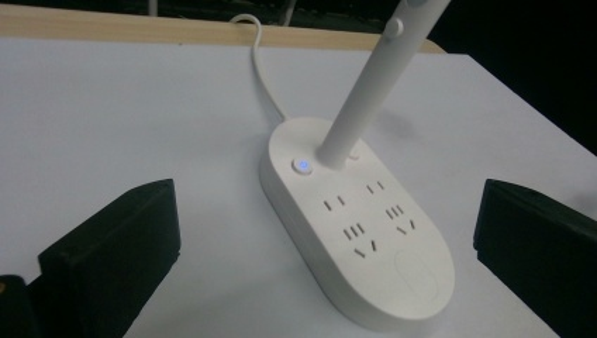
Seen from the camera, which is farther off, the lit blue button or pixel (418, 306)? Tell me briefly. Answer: The lit blue button, by depth.
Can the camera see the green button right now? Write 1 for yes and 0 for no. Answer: 0
